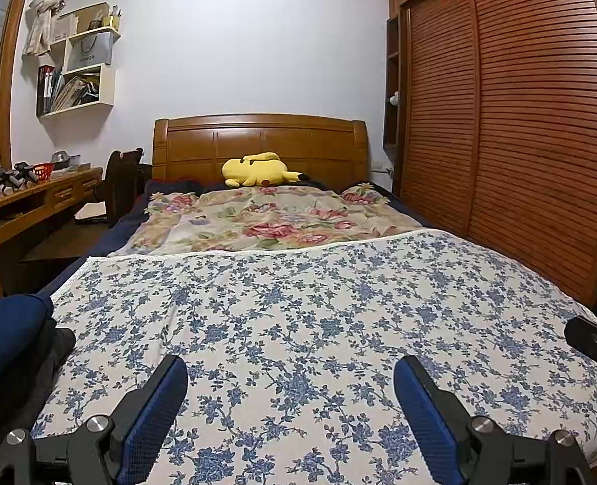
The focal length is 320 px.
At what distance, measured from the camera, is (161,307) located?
0.638 m

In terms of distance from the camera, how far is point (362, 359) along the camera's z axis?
0.514 meters

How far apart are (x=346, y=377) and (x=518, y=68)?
1.214 meters

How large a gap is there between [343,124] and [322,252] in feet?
4.722

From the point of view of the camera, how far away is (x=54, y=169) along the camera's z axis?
5.458 ft

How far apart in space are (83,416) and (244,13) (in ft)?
7.816

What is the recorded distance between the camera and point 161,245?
1023 mm

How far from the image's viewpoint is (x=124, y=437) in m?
0.066

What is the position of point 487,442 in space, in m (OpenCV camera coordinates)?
(0.055, 0.055, 0.066)

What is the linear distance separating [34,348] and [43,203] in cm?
134.0

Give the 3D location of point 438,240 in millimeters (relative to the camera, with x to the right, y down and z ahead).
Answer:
(477, -17, 1011)

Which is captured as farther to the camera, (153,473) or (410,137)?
(410,137)

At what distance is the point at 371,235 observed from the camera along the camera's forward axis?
1150 millimetres

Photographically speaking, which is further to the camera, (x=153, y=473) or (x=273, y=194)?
(x=273, y=194)

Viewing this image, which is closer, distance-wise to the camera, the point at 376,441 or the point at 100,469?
the point at 100,469

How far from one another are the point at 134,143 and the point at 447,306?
83.40 inches

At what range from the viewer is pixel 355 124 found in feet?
7.005

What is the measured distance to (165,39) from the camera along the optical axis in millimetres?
1731

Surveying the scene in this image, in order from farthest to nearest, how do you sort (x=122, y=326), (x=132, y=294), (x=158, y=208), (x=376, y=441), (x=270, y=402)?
1. (x=158, y=208)
2. (x=132, y=294)
3. (x=122, y=326)
4. (x=270, y=402)
5. (x=376, y=441)

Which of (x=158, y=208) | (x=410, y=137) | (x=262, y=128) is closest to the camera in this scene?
(x=158, y=208)

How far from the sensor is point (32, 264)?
107.2 cm

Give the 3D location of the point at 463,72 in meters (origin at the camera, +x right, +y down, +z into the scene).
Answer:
(0.761, -0.814, 1.177)

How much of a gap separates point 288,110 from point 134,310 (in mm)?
1817
